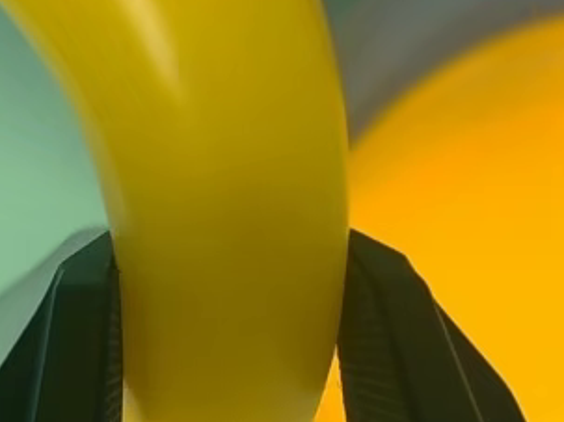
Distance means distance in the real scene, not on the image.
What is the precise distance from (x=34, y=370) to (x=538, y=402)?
0.704 ft

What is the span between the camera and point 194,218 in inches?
3.88

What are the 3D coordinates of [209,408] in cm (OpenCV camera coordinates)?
(-1.1, 3.0, 11.3)

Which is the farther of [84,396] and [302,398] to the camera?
[302,398]

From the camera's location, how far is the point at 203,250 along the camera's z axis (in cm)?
10.1

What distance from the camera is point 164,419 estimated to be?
0.374 ft

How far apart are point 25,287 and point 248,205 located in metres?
0.14

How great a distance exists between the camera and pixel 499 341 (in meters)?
0.25

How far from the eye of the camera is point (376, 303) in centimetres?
10.8

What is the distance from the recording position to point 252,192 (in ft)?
0.32

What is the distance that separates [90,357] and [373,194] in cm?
14.2

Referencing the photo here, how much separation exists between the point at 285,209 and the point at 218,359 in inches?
1.00

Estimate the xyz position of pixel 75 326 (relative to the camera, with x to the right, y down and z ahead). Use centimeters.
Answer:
(-2.8, 1.6, 9.6)

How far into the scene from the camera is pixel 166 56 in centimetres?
8.9

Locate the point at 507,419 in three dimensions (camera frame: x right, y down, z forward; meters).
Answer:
(0.027, 0.025, 0.093)

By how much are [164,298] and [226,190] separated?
20mm

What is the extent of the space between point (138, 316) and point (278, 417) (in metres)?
0.03

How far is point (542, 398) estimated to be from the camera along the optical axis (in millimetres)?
263

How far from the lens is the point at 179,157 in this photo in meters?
0.10
